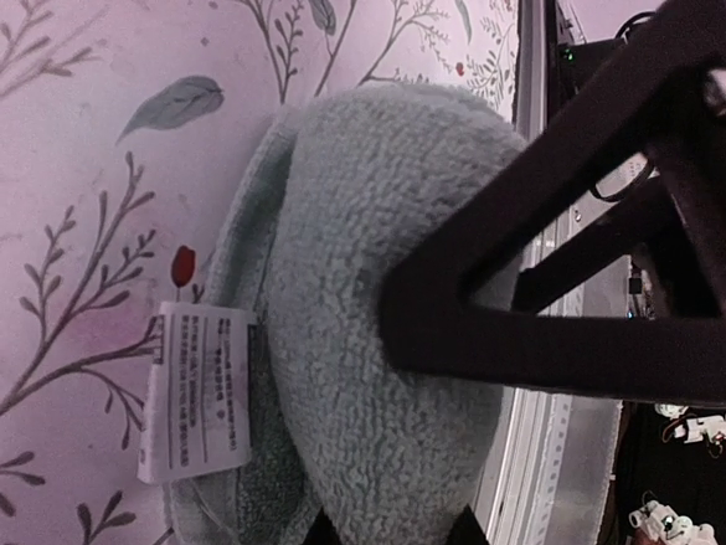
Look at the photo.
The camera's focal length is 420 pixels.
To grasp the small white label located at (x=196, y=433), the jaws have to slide left.
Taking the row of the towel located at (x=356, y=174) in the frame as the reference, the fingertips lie below it.
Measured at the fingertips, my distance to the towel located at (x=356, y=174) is 76 millimeters.
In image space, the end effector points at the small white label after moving up.
